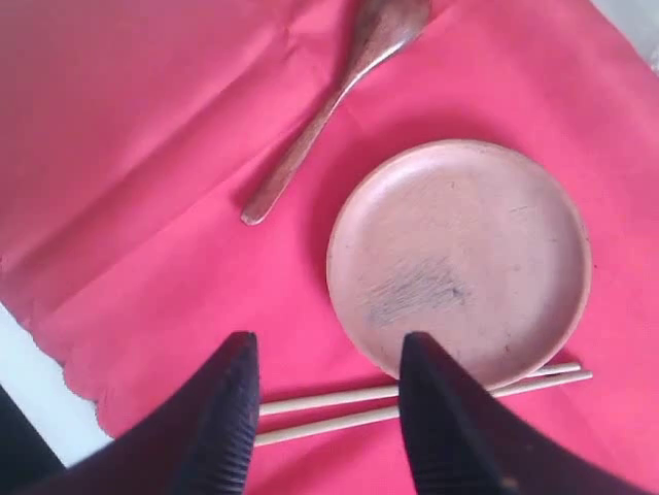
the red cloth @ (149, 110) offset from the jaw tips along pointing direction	8.9in
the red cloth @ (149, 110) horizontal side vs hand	left
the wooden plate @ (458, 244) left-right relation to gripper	right
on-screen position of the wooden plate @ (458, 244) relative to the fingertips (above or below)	above
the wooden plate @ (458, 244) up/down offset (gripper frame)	down by 1.6in
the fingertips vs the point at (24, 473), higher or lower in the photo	higher
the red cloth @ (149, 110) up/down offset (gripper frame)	up by 1.2in
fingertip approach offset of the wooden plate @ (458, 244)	7.0in
